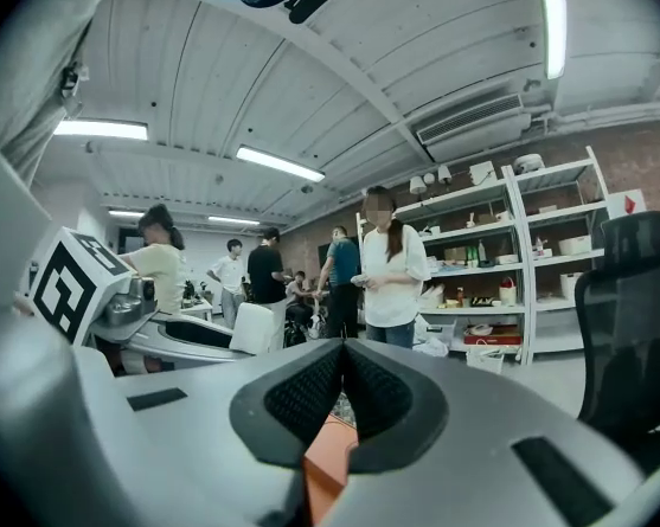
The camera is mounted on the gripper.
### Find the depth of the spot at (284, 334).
2.42 meters, roughly.

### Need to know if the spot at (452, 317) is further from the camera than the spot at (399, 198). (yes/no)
no

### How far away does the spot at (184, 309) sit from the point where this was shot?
The spot at (184, 309) sits about 2.08 meters away.

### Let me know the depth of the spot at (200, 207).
The depth is 3.67 meters.

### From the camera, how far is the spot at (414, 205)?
About 1.94 meters.

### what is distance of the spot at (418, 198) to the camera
The spot at (418, 198) sits about 1.96 meters away.

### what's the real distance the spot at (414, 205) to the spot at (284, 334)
That's roughly 2.40 meters.

